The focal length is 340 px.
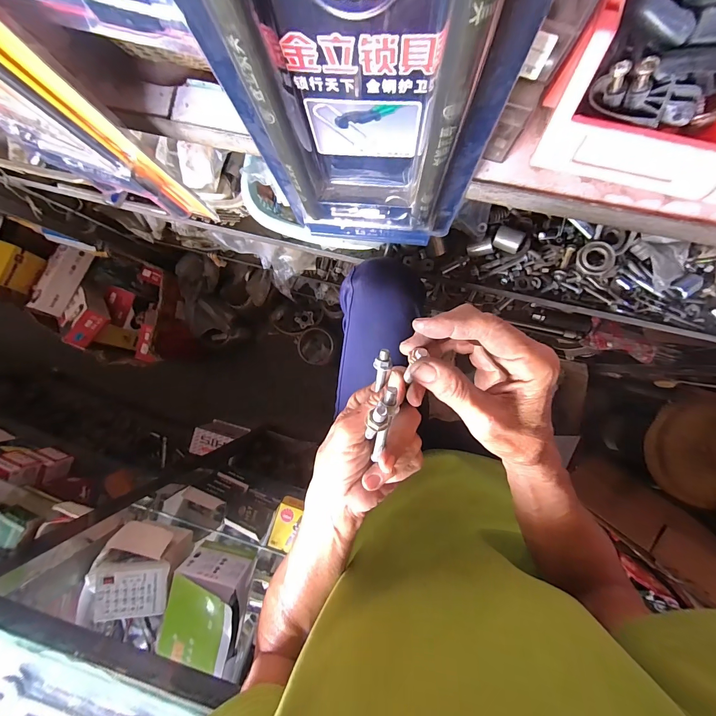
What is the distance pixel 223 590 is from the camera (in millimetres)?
519

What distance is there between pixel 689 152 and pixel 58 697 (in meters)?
0.657

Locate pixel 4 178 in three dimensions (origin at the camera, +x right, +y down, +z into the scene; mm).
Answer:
(-568, -288, 538)

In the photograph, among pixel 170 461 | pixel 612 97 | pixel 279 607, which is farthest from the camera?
pixel 170 461

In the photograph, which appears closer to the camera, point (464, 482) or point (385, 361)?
point (385, 361)

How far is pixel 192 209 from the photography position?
0.348 metres

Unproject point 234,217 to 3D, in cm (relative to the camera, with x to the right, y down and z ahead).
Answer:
(-18.7, -21.3, 50.8)

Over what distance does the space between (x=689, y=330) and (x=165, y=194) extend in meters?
0.669

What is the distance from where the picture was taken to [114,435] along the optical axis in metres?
1.213

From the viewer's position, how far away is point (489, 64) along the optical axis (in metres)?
0.143

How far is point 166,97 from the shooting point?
25.6 centimetres

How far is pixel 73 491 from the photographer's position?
0.886 meters

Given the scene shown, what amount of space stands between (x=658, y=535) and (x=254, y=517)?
93.9 centimetres

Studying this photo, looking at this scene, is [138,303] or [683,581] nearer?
[683,581]

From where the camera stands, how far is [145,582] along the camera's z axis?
21.54 inches

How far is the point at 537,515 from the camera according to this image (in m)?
0.281

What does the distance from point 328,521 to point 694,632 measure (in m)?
0.261

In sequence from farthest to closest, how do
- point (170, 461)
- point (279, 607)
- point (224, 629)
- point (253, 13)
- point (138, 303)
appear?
1. point (170, 461)
2. point (138, 303)
3. point (224, 629)
4. point (279, 607)
5. point (253, 13)

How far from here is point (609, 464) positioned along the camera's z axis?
91.1 cm

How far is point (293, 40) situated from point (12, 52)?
6.24 inches

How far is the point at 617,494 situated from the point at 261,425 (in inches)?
44.16

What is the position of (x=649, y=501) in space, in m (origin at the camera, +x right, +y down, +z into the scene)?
(0.711, 0.350, 0.818)

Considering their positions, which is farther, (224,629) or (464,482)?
(224,629)
